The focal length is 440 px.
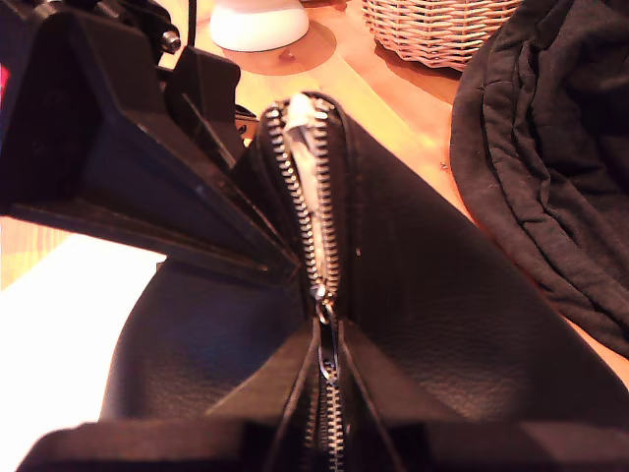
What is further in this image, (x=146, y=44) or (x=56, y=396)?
(x=56, y=396)

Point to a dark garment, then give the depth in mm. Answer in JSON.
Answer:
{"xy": [550, 147], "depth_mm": 316}

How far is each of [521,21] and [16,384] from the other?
41.5 cm

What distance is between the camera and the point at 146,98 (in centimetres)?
11.9

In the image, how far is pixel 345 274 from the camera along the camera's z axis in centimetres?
12.0

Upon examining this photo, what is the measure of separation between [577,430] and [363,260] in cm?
6.9

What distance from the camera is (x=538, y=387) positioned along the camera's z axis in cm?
12.8

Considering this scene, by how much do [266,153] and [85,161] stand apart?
0.183 feet

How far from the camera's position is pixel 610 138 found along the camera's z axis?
32.1 centimetres

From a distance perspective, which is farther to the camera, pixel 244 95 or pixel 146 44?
pixel 244 95

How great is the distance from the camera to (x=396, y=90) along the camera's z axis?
17.29 inches

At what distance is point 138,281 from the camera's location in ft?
0.983

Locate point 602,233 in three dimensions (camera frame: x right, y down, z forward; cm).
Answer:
(17.9, -0.3, 28.5)

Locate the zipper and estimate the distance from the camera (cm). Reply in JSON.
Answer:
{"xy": [310, 197], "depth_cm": 11.3}

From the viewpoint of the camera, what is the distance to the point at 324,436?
12.3 cm

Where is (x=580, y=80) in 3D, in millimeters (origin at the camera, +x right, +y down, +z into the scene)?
(177, -108, 305)

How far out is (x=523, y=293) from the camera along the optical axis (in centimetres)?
12.4

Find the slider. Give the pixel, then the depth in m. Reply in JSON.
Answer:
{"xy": [321, 296], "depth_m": 0.120}

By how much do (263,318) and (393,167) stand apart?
6.0 cm

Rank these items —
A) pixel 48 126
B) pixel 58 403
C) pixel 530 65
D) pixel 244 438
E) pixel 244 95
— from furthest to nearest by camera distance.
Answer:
pixel 244 95 → pixel 530 65 → pixel 58 403 → pixel 48 126 → pixel 244 438
